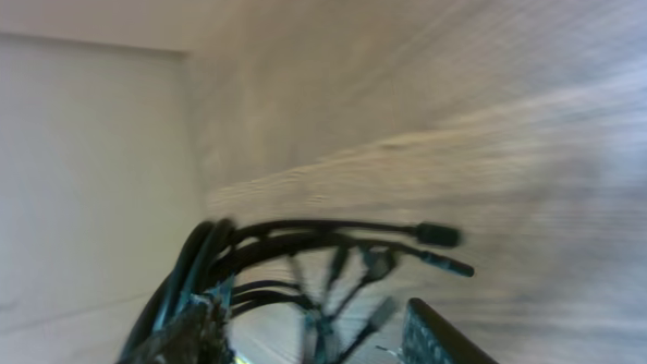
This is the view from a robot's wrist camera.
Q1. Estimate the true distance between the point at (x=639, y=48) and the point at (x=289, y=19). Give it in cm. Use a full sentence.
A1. The straight-line distance between the point at (x=639, y=48) and the point at (x=289, y=19) is 44.0 centimetres.

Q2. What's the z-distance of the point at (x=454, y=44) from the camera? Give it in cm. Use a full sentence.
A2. From where the picture was taken, the point at (x=454, y=44) is about 33.0 centimetres away.

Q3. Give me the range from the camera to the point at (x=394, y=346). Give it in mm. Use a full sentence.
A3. In camera coordinates, the point at (x=394, y=346) has a depth of 437 millimetres.

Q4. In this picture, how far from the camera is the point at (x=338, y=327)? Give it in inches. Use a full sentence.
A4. The camera is separated from the point at (x=338, y=327) by 20.9 inches.

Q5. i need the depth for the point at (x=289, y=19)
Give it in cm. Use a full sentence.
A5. The camera is separated from the point at (x=289, y=19) by 54.5 centimetres.

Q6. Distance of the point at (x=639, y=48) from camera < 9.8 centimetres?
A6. No

